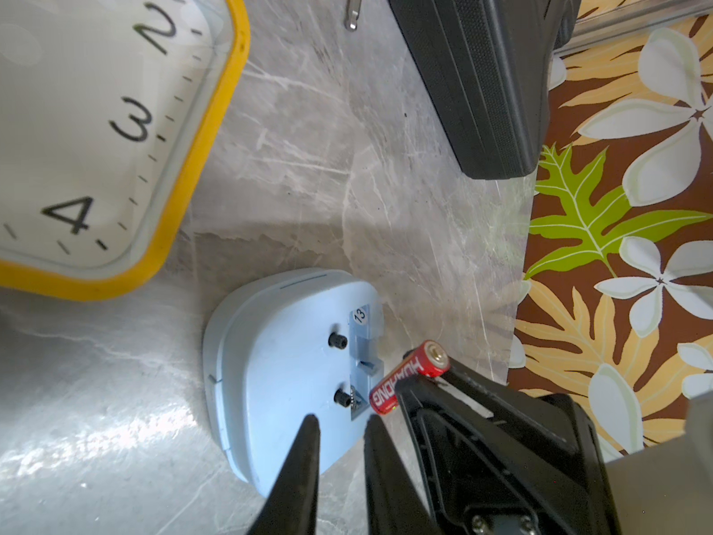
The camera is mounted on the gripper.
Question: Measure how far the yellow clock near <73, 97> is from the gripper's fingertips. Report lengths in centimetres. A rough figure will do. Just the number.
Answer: 12

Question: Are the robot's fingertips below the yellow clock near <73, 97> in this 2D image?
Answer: Yep.

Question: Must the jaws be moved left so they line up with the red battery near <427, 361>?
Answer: Nope.

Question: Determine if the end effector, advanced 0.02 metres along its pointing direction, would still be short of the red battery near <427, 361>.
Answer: Yep.

